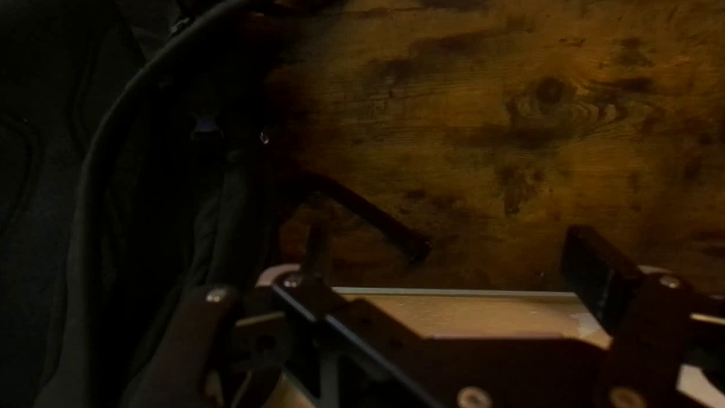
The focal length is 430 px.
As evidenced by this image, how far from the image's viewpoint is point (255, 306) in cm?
11.3

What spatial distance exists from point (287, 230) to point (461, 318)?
0.23 meters

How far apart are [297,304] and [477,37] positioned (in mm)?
381

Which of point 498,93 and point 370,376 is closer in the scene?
point 370,376

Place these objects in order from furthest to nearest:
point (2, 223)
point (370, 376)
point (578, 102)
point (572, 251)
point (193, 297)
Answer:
point (578, 102)
point (2, 223)
point (572, 251)
point (193, 297)
point (370, 376)

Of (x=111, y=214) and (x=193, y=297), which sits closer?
(x=193, y=297)

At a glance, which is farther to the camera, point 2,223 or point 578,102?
point 578,102

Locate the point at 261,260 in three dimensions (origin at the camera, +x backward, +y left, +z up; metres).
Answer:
(-0.342, 0.080, -0.045)

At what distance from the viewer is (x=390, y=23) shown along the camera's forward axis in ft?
1.38

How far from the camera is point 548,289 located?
0.48m

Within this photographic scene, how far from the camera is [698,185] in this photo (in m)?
0.42

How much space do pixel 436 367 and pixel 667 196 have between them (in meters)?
0.46

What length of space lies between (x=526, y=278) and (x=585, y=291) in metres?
0.35

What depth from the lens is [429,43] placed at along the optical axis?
42.1 cm

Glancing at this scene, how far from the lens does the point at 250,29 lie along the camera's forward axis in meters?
0.44

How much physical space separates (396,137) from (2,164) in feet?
1.20

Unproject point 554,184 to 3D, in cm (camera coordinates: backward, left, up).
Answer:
(-44.3, -19.9, 2.0)

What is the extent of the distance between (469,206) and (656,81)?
0.21 metres

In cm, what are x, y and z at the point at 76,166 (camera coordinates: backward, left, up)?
(-39.8, 26.2, 3.5)

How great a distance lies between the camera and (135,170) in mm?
390

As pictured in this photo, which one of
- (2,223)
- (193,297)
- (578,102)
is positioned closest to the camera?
(193,297)

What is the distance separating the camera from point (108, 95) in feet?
1.36

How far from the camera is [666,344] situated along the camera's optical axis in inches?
3.32
